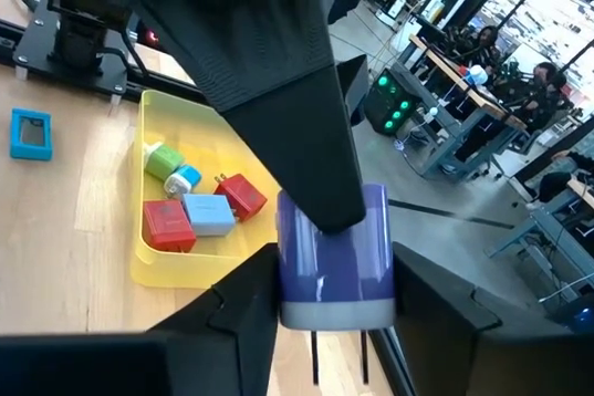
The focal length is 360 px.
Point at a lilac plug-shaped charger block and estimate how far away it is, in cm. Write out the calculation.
Position in the image: (334, 266)
Edges: (280, 261), (391, 256)
Size in the image = sqrt((391 - 280)^2 + (261 - 256)^2) = 111 px
Physical size ≈ 2.8 cm
Depth = focal length * physical size / size in the image = 360 * 2.8 / 111 = 9.1 cm
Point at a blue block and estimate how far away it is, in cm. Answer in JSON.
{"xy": [30, 147], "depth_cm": 36.6}
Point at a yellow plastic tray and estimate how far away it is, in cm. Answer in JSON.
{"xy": [179, 123], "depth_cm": 51.2}
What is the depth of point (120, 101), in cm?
51.4
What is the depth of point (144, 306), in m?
0.331
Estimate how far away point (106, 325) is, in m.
0.304
